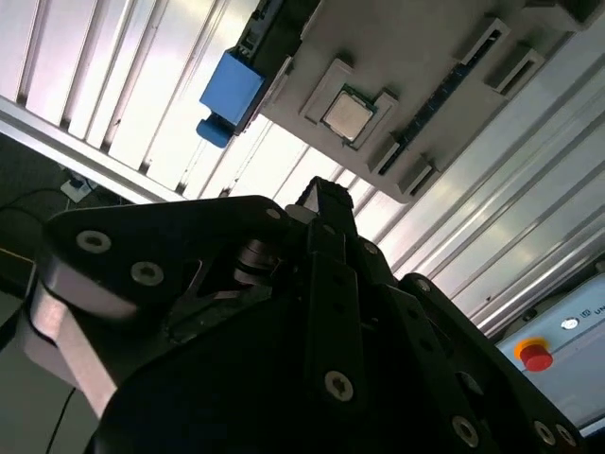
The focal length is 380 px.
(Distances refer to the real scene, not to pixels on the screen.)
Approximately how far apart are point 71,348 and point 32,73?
35.7cm

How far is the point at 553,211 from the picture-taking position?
372 millimetres

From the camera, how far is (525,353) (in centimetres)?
40.5

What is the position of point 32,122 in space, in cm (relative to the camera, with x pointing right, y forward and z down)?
(-25.3, 34.9, -9.7)

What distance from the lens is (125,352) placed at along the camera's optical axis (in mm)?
70

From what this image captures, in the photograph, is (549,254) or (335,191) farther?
(549,254)

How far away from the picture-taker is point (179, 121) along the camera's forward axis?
345mm

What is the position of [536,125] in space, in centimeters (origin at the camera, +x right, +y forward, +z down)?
(20.9, 33.0, -8.9)

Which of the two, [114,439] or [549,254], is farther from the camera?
[549,254]

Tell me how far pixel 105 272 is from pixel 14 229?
172.1cm

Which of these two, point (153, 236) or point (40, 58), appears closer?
point (153, 236)

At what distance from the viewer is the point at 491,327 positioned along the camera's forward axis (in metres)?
0.456

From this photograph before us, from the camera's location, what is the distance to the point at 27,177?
1308mm

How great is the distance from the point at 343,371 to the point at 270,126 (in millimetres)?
299

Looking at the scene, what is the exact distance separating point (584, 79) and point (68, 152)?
0.472 m

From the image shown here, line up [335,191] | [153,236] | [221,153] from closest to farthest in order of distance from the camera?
[153,236] → [335,191] → [221,153]

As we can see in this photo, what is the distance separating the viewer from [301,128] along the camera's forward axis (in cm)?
33.2

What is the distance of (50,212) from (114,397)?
1.604 metres

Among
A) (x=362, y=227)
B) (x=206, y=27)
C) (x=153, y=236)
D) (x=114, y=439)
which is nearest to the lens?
(x=114, y=439)

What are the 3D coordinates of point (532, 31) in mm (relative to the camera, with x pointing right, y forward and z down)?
(179, 286, -150)

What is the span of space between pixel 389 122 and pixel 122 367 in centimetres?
30.4

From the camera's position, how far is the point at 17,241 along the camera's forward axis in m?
1.458

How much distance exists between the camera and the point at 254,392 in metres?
0.064
